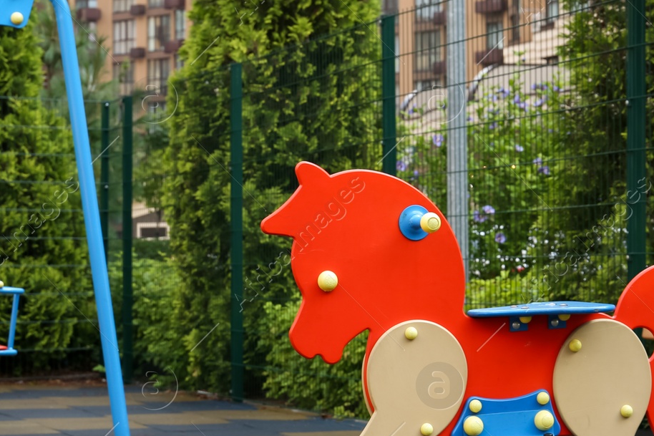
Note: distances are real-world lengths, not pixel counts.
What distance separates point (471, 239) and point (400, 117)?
3.75ft

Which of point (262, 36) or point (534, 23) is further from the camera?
point (262, 36)

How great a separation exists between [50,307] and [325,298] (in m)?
8.70

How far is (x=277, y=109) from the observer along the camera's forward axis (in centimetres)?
1007

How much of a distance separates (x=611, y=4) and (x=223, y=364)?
16.7 feet

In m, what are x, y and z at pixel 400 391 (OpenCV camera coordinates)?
(0.23, 0.54, 3.95)

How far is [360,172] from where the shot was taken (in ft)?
13.1

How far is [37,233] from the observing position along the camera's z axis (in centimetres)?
1217

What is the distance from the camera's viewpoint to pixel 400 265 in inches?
160

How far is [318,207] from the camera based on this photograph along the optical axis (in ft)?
12.9

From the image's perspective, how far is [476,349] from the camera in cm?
411

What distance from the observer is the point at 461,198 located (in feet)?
26.4

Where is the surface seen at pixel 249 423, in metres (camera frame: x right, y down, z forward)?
(-0.56, 1.47, 9.08)

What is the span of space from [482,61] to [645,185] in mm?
1267

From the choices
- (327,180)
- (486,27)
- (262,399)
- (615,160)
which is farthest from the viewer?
(262,399)

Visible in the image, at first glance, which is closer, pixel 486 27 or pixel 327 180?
pixel 327 180

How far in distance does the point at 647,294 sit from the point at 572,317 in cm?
30

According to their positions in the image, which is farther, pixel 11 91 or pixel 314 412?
pixel 11 91

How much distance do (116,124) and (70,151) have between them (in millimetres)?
541

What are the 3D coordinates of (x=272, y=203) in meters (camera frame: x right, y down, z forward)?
(-0.42, -0.11, 9.93)

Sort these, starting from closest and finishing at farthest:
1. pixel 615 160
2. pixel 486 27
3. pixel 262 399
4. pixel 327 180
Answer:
pixel 327 180 → pixel 615 160 → pixel 486 27 → pixel 262 399

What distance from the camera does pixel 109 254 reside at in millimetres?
12775

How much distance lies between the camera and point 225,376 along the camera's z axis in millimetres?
10755
